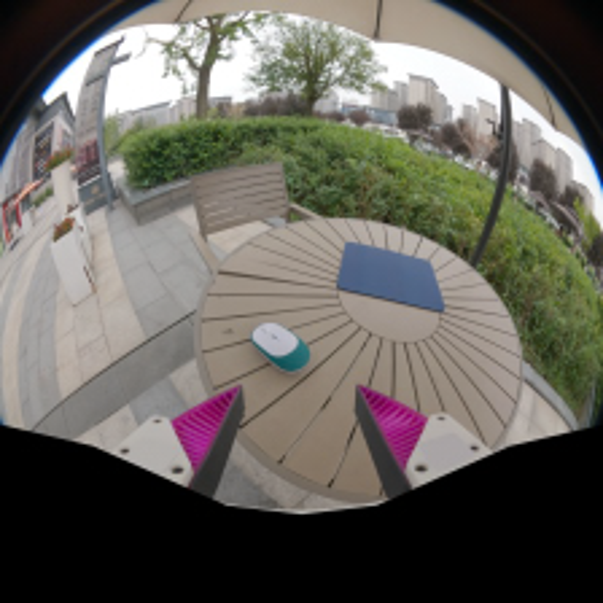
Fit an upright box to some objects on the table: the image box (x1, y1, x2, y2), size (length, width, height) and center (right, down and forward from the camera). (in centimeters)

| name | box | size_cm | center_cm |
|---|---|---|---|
| white and teal computer mouse | [250, 323, 310, 371] | [9.8, 5.1, 3.2] | [-3.4, 7.1, 35.5] |

